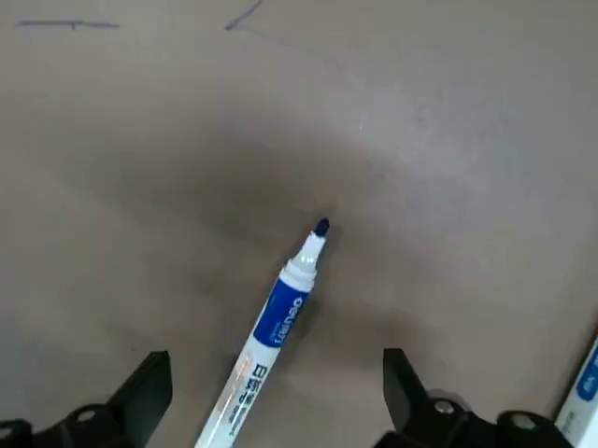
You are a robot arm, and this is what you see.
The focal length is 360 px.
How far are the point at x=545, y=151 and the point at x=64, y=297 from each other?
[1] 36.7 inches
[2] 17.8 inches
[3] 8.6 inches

3

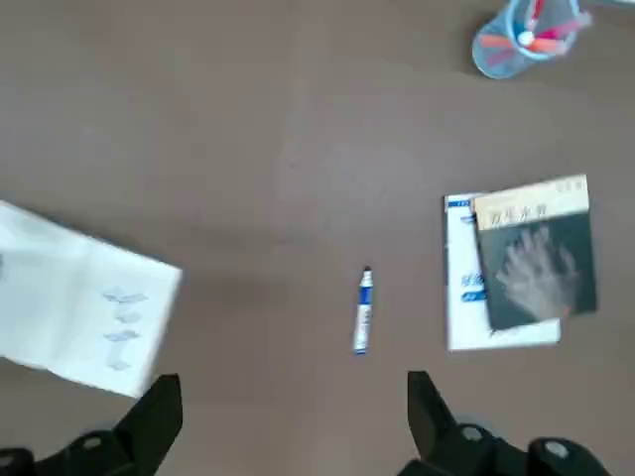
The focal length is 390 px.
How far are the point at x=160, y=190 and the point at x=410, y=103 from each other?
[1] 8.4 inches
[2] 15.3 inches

2

